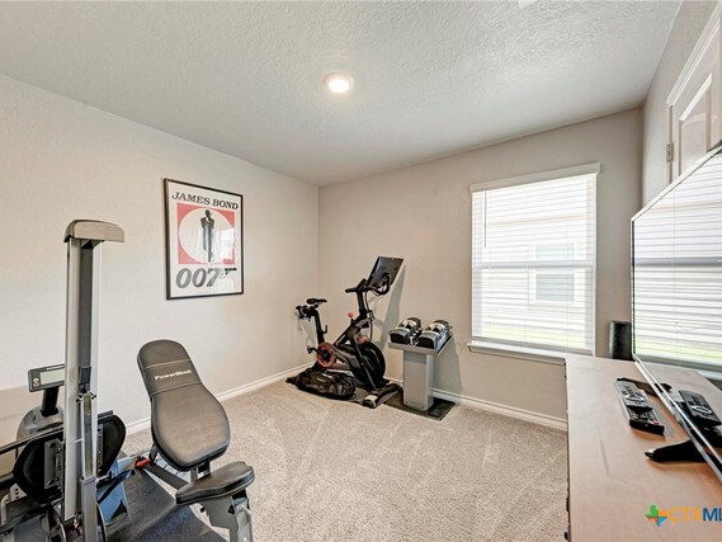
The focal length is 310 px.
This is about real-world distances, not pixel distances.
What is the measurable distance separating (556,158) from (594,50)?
109 centimetres

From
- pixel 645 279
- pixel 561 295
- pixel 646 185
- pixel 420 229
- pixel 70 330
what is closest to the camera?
pixel 70 330

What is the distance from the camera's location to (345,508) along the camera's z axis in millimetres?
1788

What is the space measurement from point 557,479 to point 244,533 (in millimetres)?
1978

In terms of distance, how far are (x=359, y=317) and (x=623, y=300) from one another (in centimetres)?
238

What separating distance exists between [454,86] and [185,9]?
5.42 feet

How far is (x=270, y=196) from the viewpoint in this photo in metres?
3.79

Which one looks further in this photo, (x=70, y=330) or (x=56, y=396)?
(x=56, y=396)

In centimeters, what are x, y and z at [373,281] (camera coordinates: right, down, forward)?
(13, 11, 344)

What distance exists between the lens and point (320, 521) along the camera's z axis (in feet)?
5.56

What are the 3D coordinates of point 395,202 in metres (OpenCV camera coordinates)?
(0.40, -0.83, 3.77)

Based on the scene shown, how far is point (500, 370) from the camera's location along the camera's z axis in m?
3.06

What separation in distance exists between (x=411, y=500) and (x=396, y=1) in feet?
8.84

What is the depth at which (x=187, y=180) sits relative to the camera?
292 centimetres

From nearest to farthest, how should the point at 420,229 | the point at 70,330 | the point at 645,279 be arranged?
the point at 70,330 → the point at 645,279 → the point at 420,229

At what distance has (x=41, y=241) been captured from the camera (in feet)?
6.78

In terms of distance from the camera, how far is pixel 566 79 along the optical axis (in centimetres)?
210

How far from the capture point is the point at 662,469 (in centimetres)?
94

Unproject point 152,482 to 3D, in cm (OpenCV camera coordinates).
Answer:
(-139, 141, 198)

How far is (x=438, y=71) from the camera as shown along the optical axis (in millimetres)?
1983

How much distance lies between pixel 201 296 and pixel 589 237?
3595 mm

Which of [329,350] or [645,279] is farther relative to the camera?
[329,350]

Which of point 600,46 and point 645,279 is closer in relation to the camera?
point 645,279
